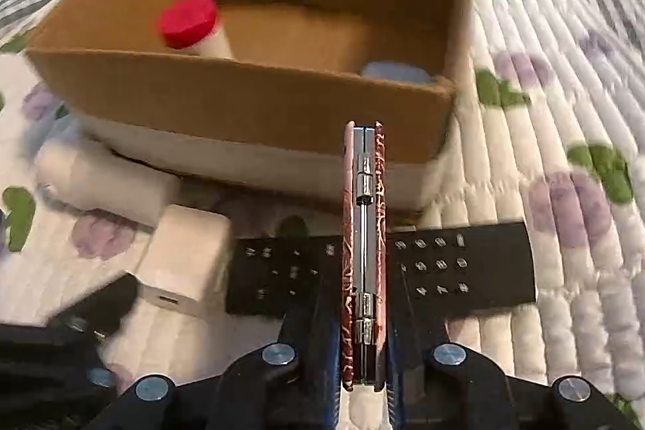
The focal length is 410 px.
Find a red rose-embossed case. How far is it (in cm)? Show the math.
Location: (362, 226)
Edges: (342, 255), (386, 256)
Size in the image = √((386 - 342)² + (256 - 255)²) = 44 px
Physical size ≈ 1.1 cm
Depth = focal length × physical size / size in the image = 410 × 1.1 / 44 = 10.3 cm
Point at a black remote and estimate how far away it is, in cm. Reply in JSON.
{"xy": [462, 264], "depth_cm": 17.4}
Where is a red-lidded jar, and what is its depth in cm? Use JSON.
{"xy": [192, 28], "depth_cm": 20.1}
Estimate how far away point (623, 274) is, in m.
0.156
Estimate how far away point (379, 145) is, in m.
0.110
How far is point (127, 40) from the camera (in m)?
0.236
